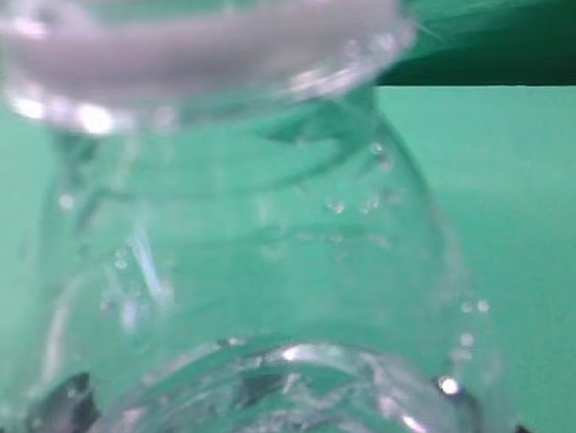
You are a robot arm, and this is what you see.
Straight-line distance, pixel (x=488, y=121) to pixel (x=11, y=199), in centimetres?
27.9 cm

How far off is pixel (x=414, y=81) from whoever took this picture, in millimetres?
460 mm

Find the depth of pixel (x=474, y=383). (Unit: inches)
8.8 in

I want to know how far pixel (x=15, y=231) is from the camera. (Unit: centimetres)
34.0 cm

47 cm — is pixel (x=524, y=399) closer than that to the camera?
yes

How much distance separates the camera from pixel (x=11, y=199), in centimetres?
37.1 cm

